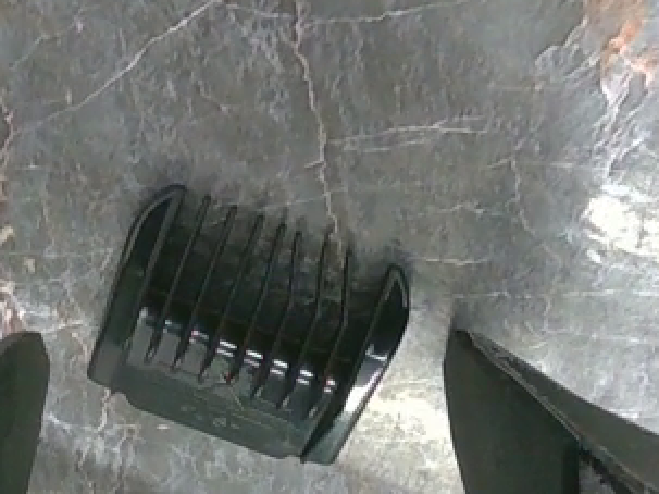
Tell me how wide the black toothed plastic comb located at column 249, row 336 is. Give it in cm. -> 4.9 cm
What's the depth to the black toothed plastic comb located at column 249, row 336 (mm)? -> 147 mm
